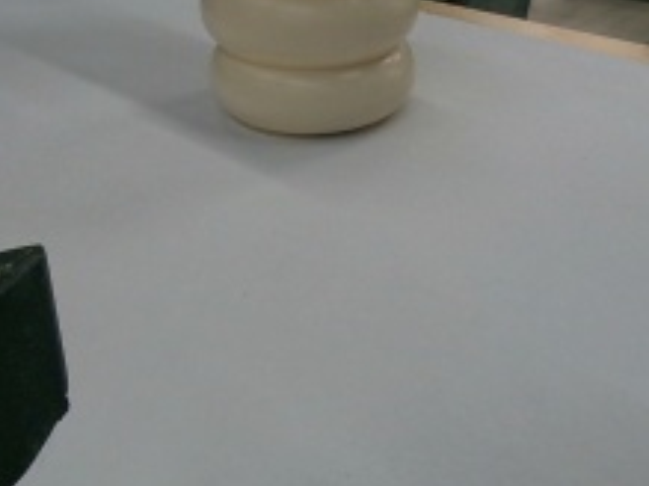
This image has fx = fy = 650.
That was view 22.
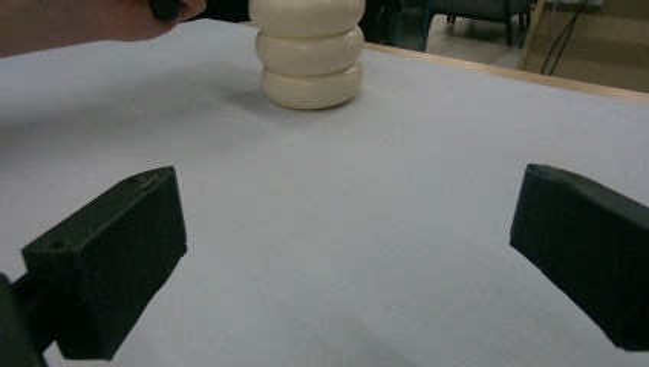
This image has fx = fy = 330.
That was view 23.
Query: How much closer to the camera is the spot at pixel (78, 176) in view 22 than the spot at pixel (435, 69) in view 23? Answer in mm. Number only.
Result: 114
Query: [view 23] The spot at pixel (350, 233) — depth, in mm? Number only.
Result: 189
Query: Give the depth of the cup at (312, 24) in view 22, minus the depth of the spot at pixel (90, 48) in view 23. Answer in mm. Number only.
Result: -235
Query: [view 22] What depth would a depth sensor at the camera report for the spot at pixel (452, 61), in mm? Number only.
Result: 402
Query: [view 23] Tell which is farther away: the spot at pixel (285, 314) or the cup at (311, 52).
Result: cup at (311, 52)
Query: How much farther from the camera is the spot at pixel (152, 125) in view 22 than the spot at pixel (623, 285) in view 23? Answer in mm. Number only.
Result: 266
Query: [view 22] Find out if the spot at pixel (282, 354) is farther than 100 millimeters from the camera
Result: Yes.
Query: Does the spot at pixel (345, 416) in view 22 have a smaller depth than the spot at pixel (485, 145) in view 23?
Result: Yes.
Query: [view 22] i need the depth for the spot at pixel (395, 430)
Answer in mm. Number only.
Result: 169
